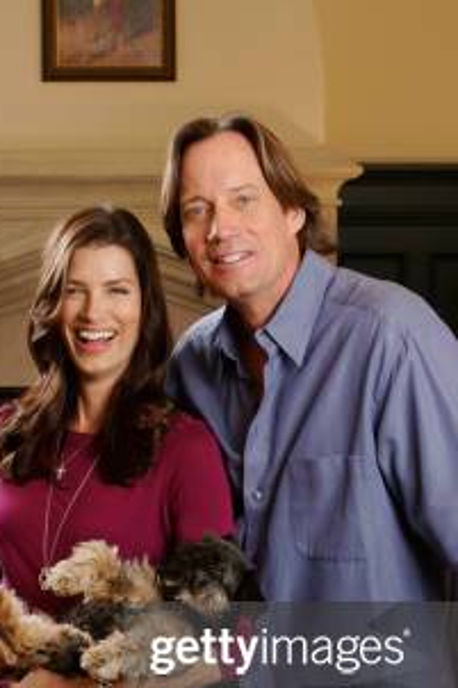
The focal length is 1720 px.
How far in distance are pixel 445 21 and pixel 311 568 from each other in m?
5.77

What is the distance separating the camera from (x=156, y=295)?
211cm

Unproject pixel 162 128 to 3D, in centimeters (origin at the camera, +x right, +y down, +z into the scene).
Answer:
(-27, -88, 712)

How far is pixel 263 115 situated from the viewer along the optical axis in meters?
7.04

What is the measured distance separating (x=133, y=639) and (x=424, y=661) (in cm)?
34

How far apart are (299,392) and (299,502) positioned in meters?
0.13

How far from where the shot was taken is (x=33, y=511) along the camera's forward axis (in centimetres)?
200

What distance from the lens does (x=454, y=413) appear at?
1.85 meters

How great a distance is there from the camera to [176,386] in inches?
84.9

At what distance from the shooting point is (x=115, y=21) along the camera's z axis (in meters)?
7.13

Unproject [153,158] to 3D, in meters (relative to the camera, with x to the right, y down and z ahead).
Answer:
(-0.30, -0.74, 6.88)

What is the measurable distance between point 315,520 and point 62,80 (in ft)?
17.8

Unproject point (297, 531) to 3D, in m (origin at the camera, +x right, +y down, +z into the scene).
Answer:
(0.08, 0.21, 1.90)

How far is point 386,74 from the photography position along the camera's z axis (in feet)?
24.2

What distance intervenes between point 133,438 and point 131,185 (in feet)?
16.4

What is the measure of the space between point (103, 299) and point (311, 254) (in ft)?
0.83

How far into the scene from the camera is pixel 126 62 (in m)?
7.14

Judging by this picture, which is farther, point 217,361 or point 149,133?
point 149,133

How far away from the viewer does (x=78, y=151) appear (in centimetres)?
693

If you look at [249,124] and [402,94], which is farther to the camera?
[402,94]

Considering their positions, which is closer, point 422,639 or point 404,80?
point 422,639
